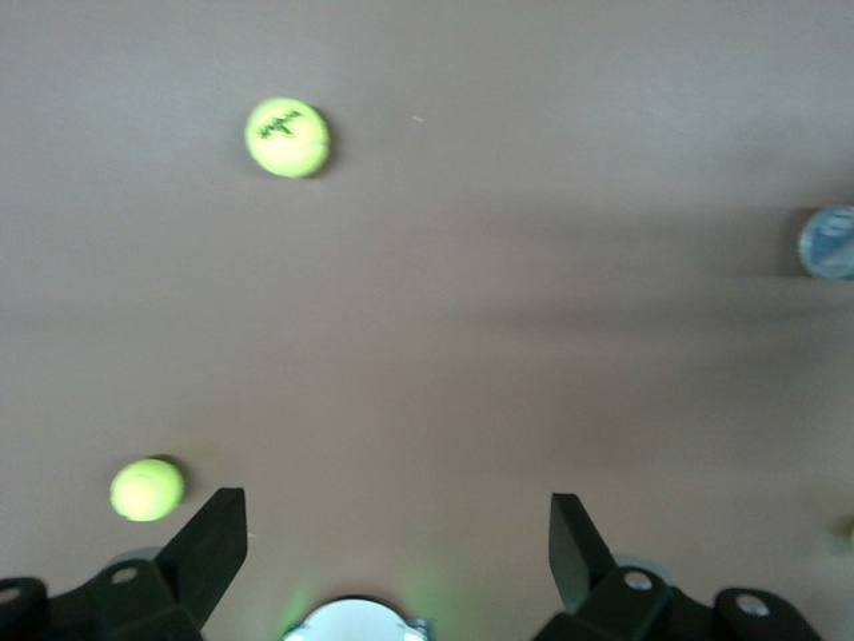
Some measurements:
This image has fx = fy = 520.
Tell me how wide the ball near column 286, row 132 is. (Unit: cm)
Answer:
7.3cm, roughly.
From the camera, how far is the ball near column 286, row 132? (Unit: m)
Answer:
The depth is 0.448m.
